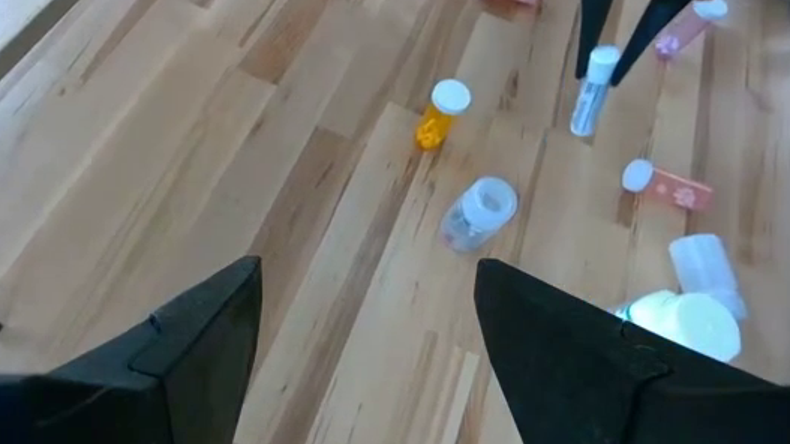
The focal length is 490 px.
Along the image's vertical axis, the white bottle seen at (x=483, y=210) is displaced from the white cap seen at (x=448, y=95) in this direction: down.
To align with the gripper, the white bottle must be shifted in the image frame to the left.
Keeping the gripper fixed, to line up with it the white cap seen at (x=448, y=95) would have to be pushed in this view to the left.
